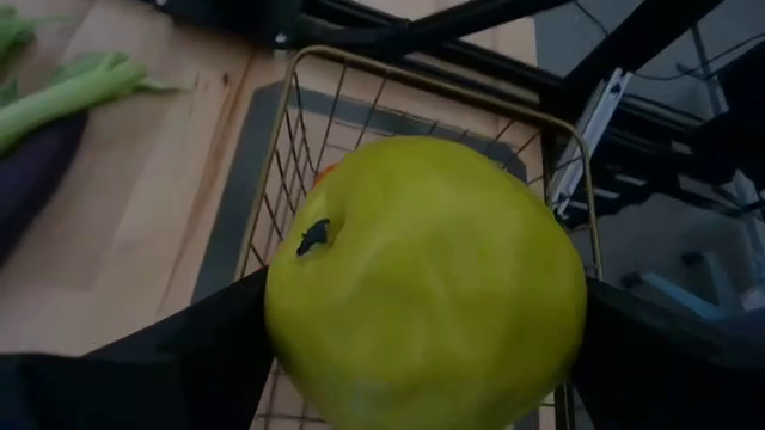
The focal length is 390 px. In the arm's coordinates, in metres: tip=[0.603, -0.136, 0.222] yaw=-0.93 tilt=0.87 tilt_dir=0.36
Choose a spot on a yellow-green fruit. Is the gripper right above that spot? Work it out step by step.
Yellow-green fruit: pixel (426, 281)
Where the gripper would land: (420, 286)
Offset right in the image ≈ -0.013 m
Offset up in the image ≈ -0.010 m
Image right, in the arm's axes = (cos(yaw), sin(yaw)) = (cos(-0.93), sin(-0.93)) = (0.598, -0.802)
Image up, in the arm's axes = (-sin(yaw), cos(yaw)) = (0.802, 0.598)
Move = offset right × image right + offset up × image up = -0.013 × (0.598, -0.802) + (-0.010) × (0.802, 0.598) = (-0.016, 0.004) m
New position = tip + move = (0.603, -0.136) + (-0.016, 0.004) = (0.587, -0.132) m
Distance to move = √((-0.016)² + 0.004²) = 0.016 m
Lined up (within 0.02 m)? 0.016 < 0.02, so yes
